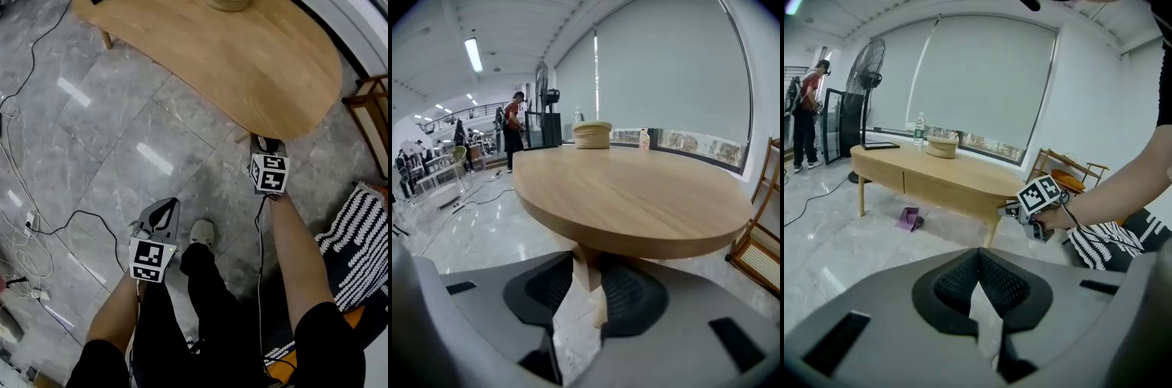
Prompt: So how far away from us is pixel (x=556, y=93) in this picture? (in cm) Roughly is fine.
Response: 113 cm

Prompt: Is pixel (x=534, y=183) more than 5.8 cm from where the picture was taken? (Y/N)
Response: Y

Prompt: Pixel (x=680, y=188) vs pixel (x=560, y=209): how much deeper into the scene is the first? (in cm) Roughly is fine.
Response: 2 cm

Prompt: Does the gap between the lens and pixel (x=552, y=223) exceed 4.5 cm? (Y/N)
Response: Y

Prompt: Report the depth value at pixel (x=580, y=126). (in cm) Roughly is fine.
Response: 39 cm

Prompt: So how far away from us is pixel (x=580, y=95) in this picture? (in cm) Roughly is fine.
Response: 186 cm

